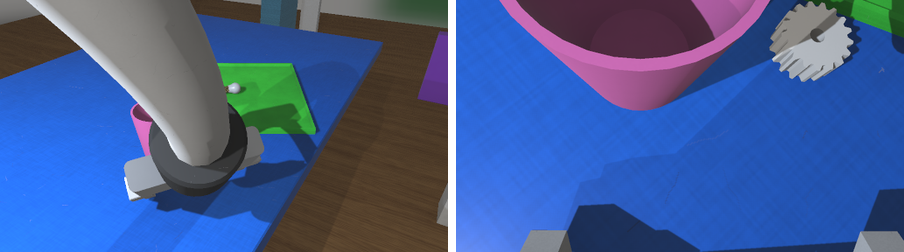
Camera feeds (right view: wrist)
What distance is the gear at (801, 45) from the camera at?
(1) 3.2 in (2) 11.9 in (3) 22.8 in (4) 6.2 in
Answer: 4
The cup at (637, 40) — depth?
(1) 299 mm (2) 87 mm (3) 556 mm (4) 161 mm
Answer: 4
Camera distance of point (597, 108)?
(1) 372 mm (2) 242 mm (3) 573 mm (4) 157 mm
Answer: 4
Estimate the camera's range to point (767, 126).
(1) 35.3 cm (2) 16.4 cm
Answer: 2
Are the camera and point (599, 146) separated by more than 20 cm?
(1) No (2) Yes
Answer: 1
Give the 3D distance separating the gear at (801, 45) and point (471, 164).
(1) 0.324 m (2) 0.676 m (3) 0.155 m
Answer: 3
